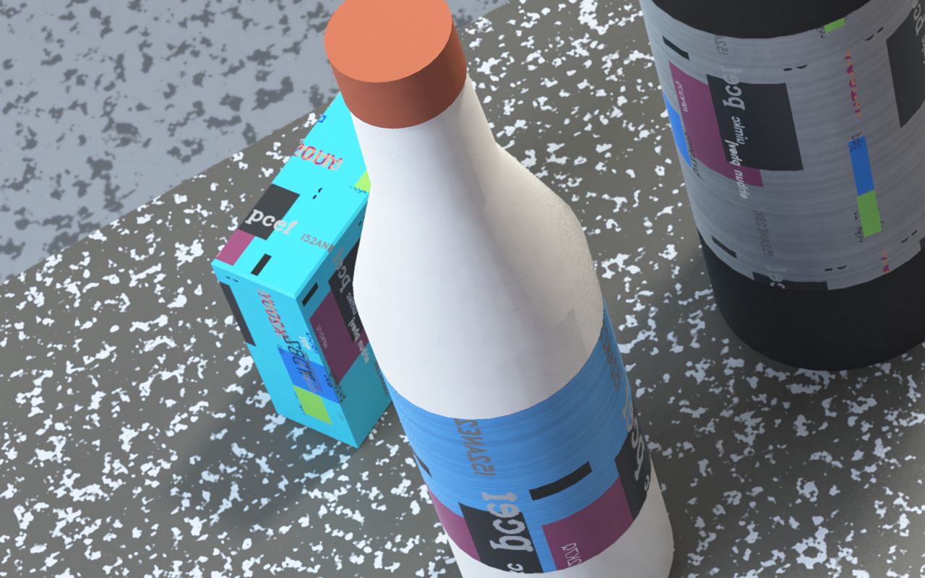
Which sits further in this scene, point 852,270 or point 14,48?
point 14,48

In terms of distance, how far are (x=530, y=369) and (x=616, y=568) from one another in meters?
0.101

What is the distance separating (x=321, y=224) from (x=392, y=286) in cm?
12.3

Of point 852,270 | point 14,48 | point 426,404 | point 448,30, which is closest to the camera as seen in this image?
point 448,30

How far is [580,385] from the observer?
867 mm

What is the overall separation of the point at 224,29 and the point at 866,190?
1468mm

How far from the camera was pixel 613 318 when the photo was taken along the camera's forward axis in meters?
1.014

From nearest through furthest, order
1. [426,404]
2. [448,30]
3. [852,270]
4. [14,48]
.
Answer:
[448,30], [426,404], [852,270], [14,48]

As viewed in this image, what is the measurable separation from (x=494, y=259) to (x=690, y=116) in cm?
10.9

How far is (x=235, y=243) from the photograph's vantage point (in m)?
0.959

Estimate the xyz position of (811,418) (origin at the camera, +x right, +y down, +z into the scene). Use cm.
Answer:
(9.9, 3.7, 97.9)

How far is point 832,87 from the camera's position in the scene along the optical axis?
0.886 metres

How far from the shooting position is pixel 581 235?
856 millimetres

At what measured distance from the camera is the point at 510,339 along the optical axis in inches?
33.05

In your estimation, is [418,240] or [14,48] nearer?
[418,240]

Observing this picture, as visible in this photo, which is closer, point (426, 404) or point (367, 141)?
point (367, 141)

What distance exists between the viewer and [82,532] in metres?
1.008

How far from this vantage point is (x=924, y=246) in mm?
957

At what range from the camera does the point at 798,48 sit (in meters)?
0.872

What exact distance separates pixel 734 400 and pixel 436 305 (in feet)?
0.586

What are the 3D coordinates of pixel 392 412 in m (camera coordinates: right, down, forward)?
(-0.020, 0.036, 1.010)

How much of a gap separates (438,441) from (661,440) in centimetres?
12.5

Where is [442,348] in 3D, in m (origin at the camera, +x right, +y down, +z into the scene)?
(-0.005, 0.015, 0.840)
